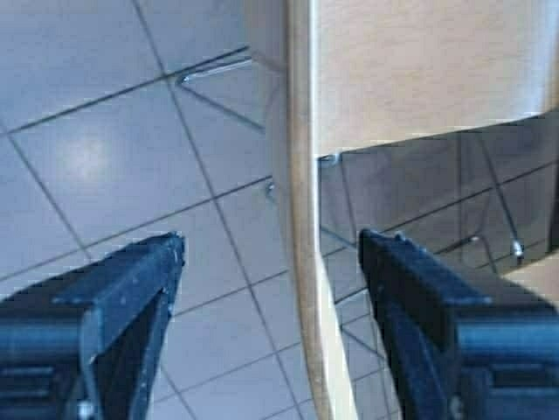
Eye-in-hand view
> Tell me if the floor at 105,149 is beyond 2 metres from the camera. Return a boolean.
False
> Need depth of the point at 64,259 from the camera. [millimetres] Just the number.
1079
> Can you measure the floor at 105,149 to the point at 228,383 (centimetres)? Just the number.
68.1
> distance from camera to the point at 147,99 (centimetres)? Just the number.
98.6
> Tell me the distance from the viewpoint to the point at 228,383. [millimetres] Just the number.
1416
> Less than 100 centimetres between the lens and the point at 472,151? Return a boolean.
False
